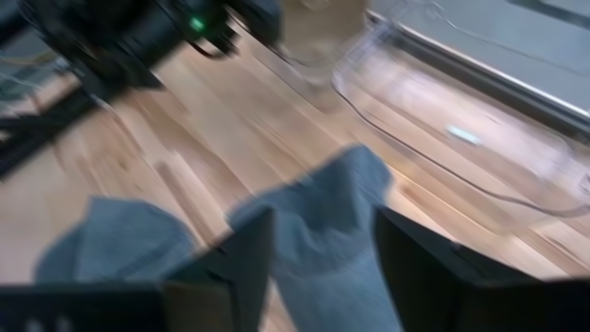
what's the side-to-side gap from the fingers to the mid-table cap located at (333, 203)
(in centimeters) 2.6 cm right.
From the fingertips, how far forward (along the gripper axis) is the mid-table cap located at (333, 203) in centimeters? 21.8 cm.
